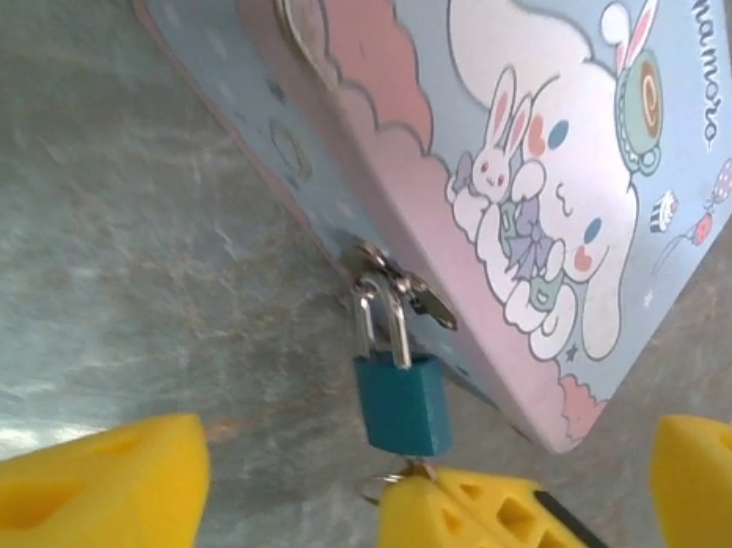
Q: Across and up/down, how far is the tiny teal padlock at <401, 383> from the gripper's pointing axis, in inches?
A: 0.3 inches left, 1.3 inches down.
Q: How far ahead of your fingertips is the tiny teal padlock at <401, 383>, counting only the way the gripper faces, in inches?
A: 2.0 inches forward.
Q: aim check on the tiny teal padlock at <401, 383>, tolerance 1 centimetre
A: No.
